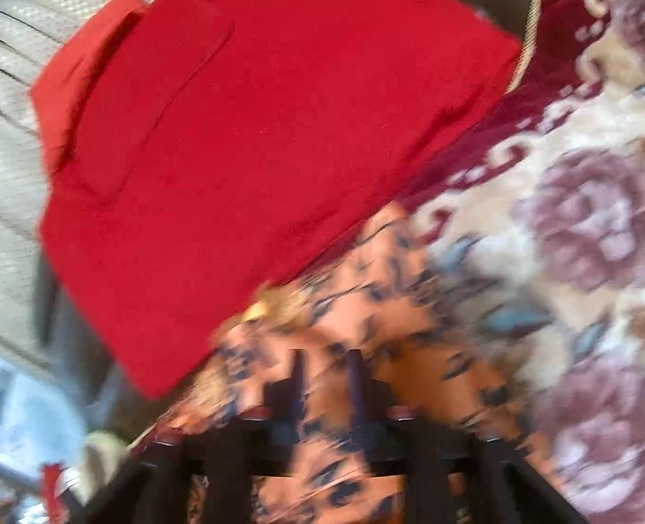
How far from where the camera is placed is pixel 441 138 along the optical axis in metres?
0.281

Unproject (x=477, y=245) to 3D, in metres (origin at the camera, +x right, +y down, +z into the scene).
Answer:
(0.112, -0.013, 0.188)

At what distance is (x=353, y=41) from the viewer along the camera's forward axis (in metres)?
0.290

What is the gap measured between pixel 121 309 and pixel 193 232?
0.237m

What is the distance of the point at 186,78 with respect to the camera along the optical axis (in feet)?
1.089

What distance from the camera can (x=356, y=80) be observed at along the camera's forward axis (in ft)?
0.984

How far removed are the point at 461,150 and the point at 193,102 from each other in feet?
1.153

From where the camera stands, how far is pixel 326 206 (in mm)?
341

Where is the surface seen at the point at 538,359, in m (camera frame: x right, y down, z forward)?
(0.121, 0.052, 0.122)

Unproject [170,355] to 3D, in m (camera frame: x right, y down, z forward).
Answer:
(-0.271, 0.162, 0.446)

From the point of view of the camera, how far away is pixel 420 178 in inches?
10.70

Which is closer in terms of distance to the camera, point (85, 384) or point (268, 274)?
point (268, 274)

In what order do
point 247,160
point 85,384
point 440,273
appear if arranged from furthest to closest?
point 85,384 > point 247,160 > point 440,273

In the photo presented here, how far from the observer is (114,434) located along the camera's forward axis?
1.845 feet

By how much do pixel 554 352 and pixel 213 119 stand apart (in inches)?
17.04

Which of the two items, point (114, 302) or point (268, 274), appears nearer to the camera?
point (268, 274)

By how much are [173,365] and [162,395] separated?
94 mm

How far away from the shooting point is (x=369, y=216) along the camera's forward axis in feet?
0.983

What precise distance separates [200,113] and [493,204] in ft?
1.228

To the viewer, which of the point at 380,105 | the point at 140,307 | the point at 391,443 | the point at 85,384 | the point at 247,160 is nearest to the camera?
the point at 391,443

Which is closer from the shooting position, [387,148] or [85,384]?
[387,148]

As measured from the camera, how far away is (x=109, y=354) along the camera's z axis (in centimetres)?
49.5

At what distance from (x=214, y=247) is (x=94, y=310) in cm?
34.6
